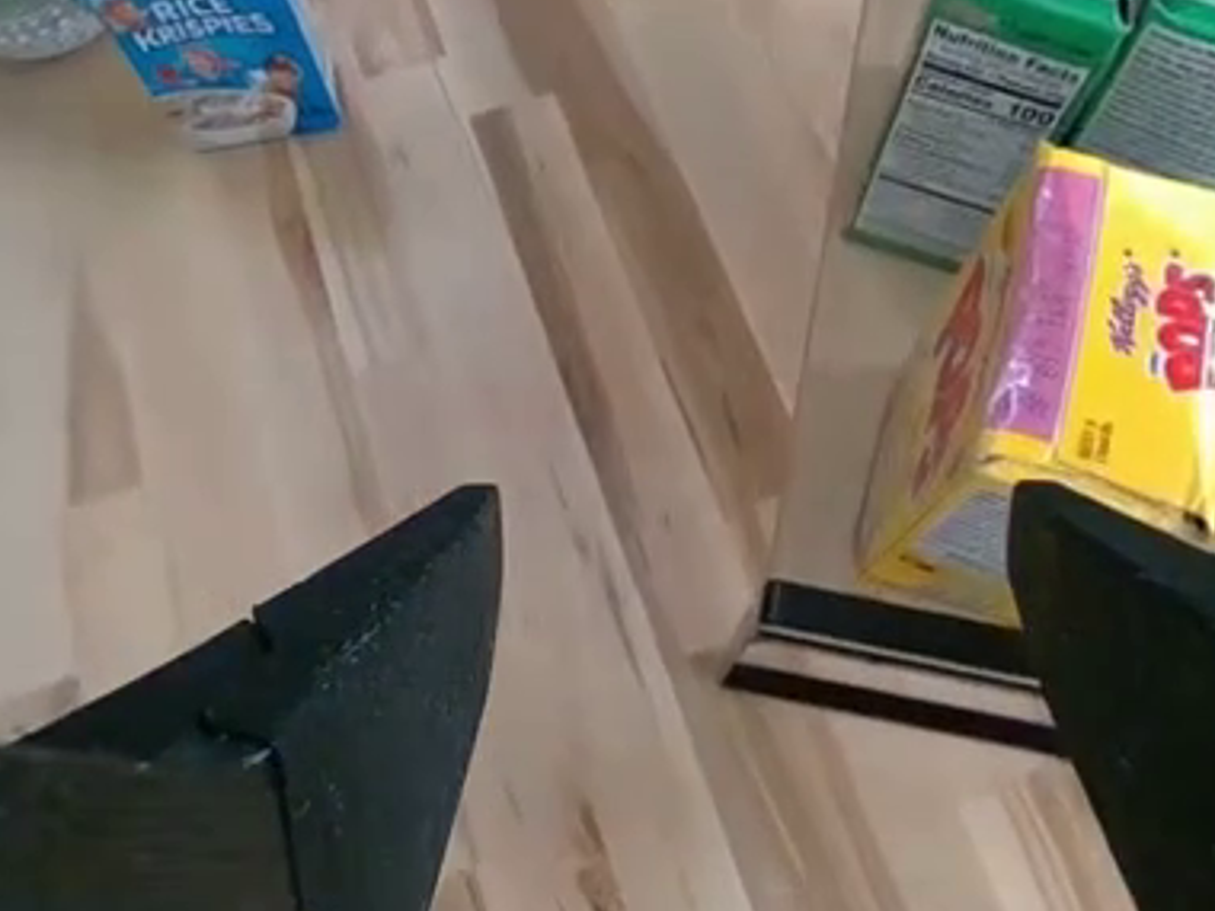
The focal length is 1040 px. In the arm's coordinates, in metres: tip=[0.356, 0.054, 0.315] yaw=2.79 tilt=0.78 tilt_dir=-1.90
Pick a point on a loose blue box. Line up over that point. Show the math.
Loose blue box: at (206, 1)
Where the gripper would land: (711, 737)
Offset right in the image ≈ -0.207 m
Offset up in the image ≈ 0.274 m
Image right, in the arm's axes = (cos(yaw), sin(yaw)) = (cos(2.79), sin(2.79)) = (-0.939, 0.344)
Image up, in the arm's axes = (-sin(yaw), cos(yaw)) = (-0.344, -0.939)
Move = offset right × image right + offset up × image up = -0.207 × (-0.939, 0.344) + 0.274 × (-0.344, -0.939) = (0.100, -0.328) m
Goal = tip + move = (0.356, 0.054) + (0.100, -0.328) = (0.456, -0.274) m
Distance to move = √(0.100² + (-0.328)²) = 0.343 m
Lined up before moving (within 0.02 m)? 0.343 ≥ 0.02, so no
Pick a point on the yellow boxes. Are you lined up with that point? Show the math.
Yellow boxes: at (1194, 394)
Where the gripper would land: (711, 737)
Offset right in the image ≈ 0.078 m
Offset up in the image ≈ 0.037 m
Image right, in the arm's axes = (cos(yaw), sin(yaw)) = (cos(2.79), sin(2.79)) = (-0.939, 0.344)
Image up, in the arm's axes = (-sin(yaw), cos(yaw)) = (-0.344, -0.939)
Move = offset right × image right + offset up × image up = 0.078 × (-0.939, 0.344) + 0.037 × (-0.344, -0.939) = (-0.086, -0.008) m
Goal = tip + move = (0.356, 0.054) + (-0.086, -0.008) = (0.270, 0.046) m
Distance to move = √((-0.086)² + (-0.008)²) = 0.086 m
Lined up (within 0.02 m)? 0.086 ≥ 0.02, so no
